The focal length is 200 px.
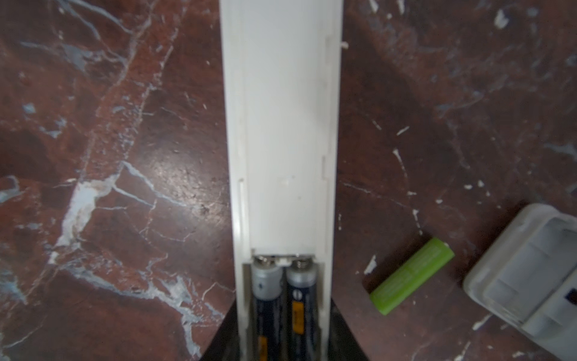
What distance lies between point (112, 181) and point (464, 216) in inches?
6.60

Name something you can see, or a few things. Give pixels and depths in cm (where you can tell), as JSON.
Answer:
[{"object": "counter", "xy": [125, 156], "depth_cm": 8.9}, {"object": "long white remote", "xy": [281, 124], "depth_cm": 5.5}, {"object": "grey remote", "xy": [527, 275]}]

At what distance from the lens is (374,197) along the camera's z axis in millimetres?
97

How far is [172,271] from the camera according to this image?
0.10 metres

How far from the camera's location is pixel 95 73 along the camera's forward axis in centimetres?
8.2

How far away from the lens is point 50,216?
0.09 metres

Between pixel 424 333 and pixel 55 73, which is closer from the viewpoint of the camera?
pixel 55 73

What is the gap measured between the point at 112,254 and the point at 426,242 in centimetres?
15.5

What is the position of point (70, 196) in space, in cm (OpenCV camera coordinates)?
(-9.6, 0.6, 9.2)

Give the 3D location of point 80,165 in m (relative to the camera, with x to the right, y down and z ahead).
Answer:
(-0.088, -0.007, 0.089)

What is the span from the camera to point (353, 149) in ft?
0.30

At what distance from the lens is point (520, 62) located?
8.7cm

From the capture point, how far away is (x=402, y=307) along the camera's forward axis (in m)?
0.11

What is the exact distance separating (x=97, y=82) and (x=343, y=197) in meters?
0.11

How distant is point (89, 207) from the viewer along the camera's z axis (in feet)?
0.31

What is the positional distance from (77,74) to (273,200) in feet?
0.32

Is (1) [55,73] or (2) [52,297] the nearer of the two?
(1) [55,73]
